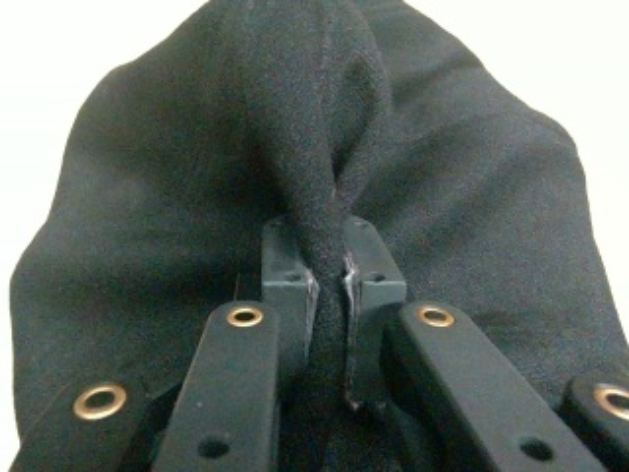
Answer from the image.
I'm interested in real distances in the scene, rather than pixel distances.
the point at (278, 233) distance from the point at (2, 134):
0.243 m.
the point at (227, 333) distance to camera:
0.069 m.
closer to camera (the point at (472, 353) vs the point at (278, 233)):
The point at (472, 353).
depth offset the point at (2, 134) relative to the point at (447, 323):
0.169 m.
distance between the point at (433, 358) and the point at (382, 313):
0.018 m.
Distance (the point at (227, 333), the point at (447, 323)):
0.038 m.
the point at (382, 313) camera distance:
0.083 m.
depth at the point at (433, 358):
0.066 m.
